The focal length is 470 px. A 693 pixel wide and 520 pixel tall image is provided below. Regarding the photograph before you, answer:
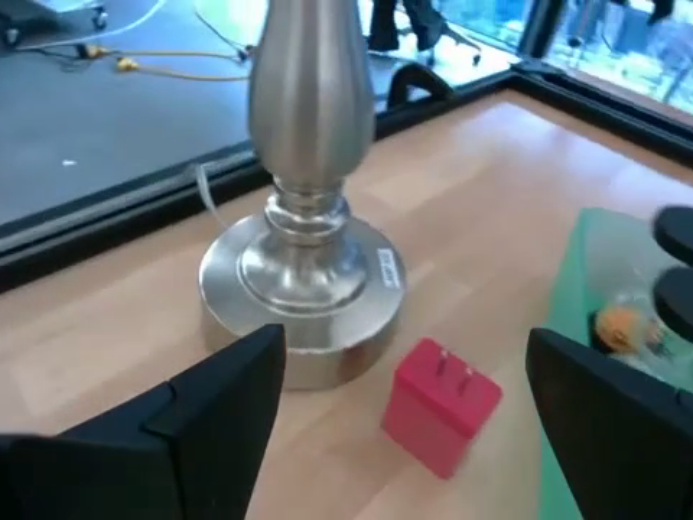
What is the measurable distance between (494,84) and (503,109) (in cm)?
4.4

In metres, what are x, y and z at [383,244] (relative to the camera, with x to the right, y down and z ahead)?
(0.024, -0.010, 0.311)

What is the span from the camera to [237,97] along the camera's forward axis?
2420 millimetres

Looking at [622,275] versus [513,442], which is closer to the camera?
[513,442]

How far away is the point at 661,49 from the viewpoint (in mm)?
1972

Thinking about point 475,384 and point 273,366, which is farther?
point 475,384

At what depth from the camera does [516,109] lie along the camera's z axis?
0.585 metres

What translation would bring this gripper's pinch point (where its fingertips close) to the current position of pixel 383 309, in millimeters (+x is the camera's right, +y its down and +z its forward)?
(8, 9, 162)

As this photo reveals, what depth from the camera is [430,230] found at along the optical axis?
0.385 metres

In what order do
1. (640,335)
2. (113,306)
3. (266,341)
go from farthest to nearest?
(113,306) → (640,335) → (266,341)

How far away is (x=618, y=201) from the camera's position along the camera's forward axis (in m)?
0.451

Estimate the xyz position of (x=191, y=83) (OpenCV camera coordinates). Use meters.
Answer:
(-0.811, -0.924, 2.467)

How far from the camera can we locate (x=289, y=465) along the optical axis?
233 millimetres

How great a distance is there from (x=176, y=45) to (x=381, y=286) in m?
3.019

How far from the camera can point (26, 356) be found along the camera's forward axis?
0.864 ft

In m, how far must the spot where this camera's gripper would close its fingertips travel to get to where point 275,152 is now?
0.133

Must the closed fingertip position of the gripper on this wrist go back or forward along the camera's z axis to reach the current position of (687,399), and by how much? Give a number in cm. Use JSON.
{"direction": "back", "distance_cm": 4.0}

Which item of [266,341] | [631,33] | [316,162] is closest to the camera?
[266,341]

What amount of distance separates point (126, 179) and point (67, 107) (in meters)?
0.674

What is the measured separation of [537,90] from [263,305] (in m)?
0.527

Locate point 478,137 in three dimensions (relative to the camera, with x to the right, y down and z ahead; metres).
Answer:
(0.146, -0.135, 0.514)

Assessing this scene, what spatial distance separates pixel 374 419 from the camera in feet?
0.839

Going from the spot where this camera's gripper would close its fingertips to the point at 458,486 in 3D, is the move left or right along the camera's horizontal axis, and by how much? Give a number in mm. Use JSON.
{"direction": "right", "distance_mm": 43}

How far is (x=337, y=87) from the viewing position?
0.195 meters

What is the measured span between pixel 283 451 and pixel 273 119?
0.162 metres

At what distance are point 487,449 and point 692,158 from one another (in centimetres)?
46.8

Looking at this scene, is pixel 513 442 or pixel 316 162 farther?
pixel 513 442
